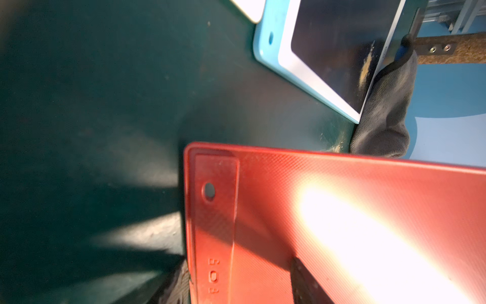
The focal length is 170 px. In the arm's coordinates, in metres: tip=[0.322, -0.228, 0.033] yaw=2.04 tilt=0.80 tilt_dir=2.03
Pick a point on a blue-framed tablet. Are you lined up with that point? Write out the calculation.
Blue-framed tablet: pixel (321, 41)
Where the gripper would land if lowered vertically: (240, 258)
Error right in the image: about 0.091 m
Error up in the image: about 0.103 m
Image right, in the arm's axes = (cos(yaw), sin(yaw)) = (cos(2.04), sin(2.04)) = (-0.452, 0.892)
Image up, in the arm's axes = (-sin(yaw), cos(yaw)) = (-0.892, -0.452)
Move = error right * image right + error up * image up = 0.091 * (-0.452, 0.892) + 0.103 * (-0.892, -0.452) = (-0.133, 0.035) m
Goal = tip + move = (0.322, -0.228) + (-0.133, 0.035) = (0.189, -0.193) m
Length of the move = sqrt((-0.133)^2 + 0.035^2) = 0.138 m
Lined up (within 0.02 m)? 0.138 >= 0.02, so no
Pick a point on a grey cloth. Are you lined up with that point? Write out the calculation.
Grey cloth: pixel (380, 136)
Where the gripper would land if lowered vertically: (240, 258)
Error right in the image: about 0.300 m
Error up in the image: about -0.005 m, ignoring height (the point only appears above the landing spot because of the viewpoint)
Image right, in the arm's axes = (cos(yaw), sin(yaw)) = (cos(2.04), sin(2.04)) = (-0.452, 0.892)
Image up, in the arm's axes = (-sin(yaw), cos(yaw)) = (-0.892, -0.452)
Move = error right * image right + error up * image up = 0.300 * (-0.452, 0.892) + (-0.005) * (-0.892, -0.452) = (-0.131, 0.270) m
Goal = tip + move = (0.322, -0.228) + (-0.131, 0.270) = (0.191, 0.042) m
Length of the move = sqrt((-0.131)^2 + 0.270^2) = 0.300 m
Lined up (within 0.02 m)? 0.300 >= 0.02, so no
